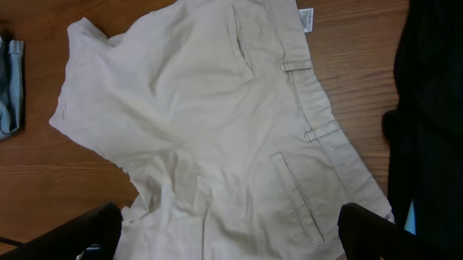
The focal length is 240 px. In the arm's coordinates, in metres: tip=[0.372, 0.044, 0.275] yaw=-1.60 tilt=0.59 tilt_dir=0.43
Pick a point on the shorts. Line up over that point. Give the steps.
Shorts: pixel (216, 123)
Going straight down, the gripper lands at: (281, 167)
Error right in the image ≈ -0.110 m
Error up in the image ≈ 0.072 m
Image right, in the arm's axes = (cos(yaw), sin(yaw)) = (cos(-1.60), sin(-1.60)) = (-0.029, -1.000)
Image up, in the arm's axes = (-sin(yaw), cos(yaw)) = (1.000, -0.029)
Move = error right * image right + error up * image up = -0.110 * (-0.029, -1.000) + 0.072 * (1.000, -0.029) = (0.075, 0.108) m
Goal = tip + move = (0.372, 0.044) + (0.075, 0.108) = (0.447, 0.152) m
Distance to move = sqrt(0.075^2 + 0.108^2) = 0.131 m
Lined up already (within 0.02 m)? 0.131 >= 0.02, so no
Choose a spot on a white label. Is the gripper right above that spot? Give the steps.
White label: pixel (306, 17)
Going straight down, the gripper lands at: (281, 167)
Error right in the image ≈ 0.042 m
Error up in the image ≈ 0.240 m
Image right, in the arm's axes = (cos(yaw), sin(yaw)) = (cos(-1.60), sin(-1.60)) = (-0.029, -1.000)
Image up, in the arm's axes = (-sin(yaw), cos(yaw)) = (1.000, -0.029)
Move = error right * image right + error up * image up = 0.042 * (-0.029, -1.000) + 0.240 * (1.000, -0.029) = (0.239, -0.049) m
Goal = tip + move = (0.372, 0.044) + (0.239, -0.049) = (0.611, -0.005) m
Distance to move = sqrt(0.239^2 + (-0.049)^2) = 0.244 m
Lined up (within 0.02 m)? 0.244 >= 0.02, so no
